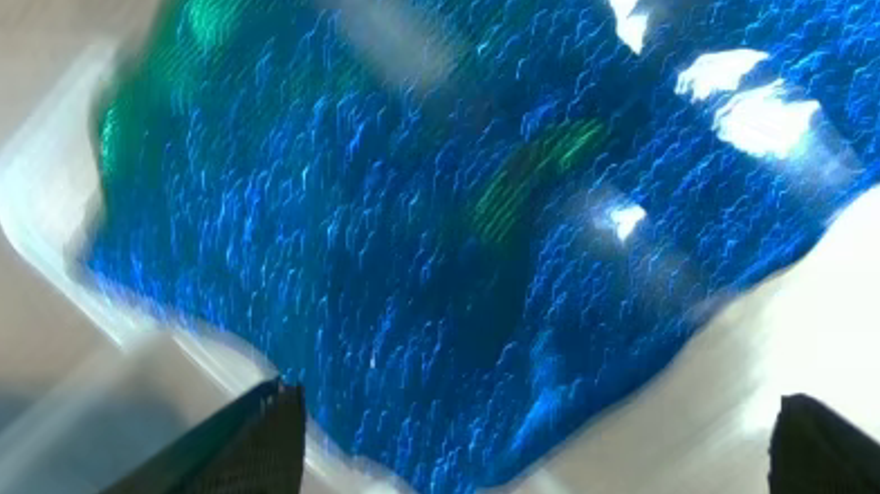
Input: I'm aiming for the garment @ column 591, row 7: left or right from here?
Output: To center on the garment @ column 591, row 7, the arm must translate right.
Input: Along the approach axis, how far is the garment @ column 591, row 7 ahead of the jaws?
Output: Only counting the approach direction, the garment @ column 591, row 7 is forward of the fingertip plane by 88 mm.
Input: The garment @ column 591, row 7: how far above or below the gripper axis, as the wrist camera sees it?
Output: From the hand camera's perspective, the garment @ column 591, row 7 is offset from the gripper centerline by 33 mm up.
